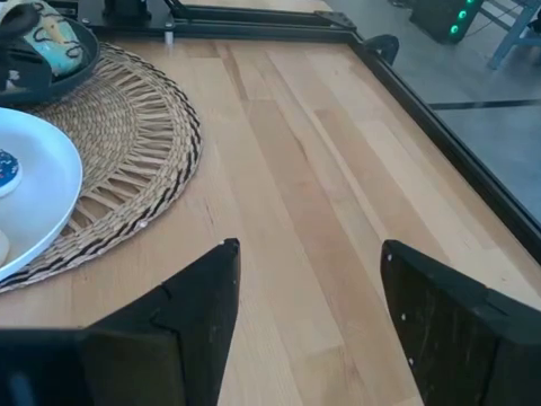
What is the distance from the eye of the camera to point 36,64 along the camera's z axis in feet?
0.896

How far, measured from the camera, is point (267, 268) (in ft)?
1.027

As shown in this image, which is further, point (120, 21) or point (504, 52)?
point (504, 52)

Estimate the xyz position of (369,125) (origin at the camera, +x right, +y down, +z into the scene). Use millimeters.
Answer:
(133, -104, 489)

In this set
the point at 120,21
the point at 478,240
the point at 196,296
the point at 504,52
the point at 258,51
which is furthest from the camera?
the point at 504,52

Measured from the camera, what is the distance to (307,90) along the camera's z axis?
20.46 inches

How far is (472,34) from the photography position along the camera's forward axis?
344.1 centimetres

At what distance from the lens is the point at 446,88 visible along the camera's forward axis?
8.743 feet

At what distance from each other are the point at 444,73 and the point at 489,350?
10.664 feet

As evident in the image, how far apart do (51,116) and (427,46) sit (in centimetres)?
342.5

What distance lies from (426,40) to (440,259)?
11.387 feet

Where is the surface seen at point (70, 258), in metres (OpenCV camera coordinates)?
(-0.153, 0.043, 0.280)

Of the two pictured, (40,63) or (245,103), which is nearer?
(40,63)

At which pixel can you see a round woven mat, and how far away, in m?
(141, 147), 0.376 m

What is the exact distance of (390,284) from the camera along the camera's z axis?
0.099 m

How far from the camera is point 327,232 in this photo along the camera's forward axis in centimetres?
35.2

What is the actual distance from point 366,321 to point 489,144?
2.408 metres

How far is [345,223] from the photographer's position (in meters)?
0.363
